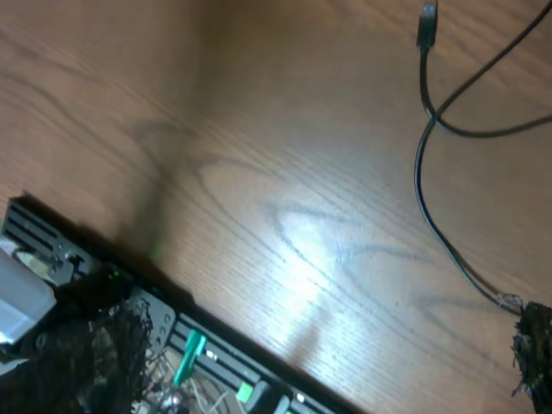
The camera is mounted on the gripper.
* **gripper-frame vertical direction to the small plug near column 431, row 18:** up
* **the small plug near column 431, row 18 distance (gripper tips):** 13.6 in
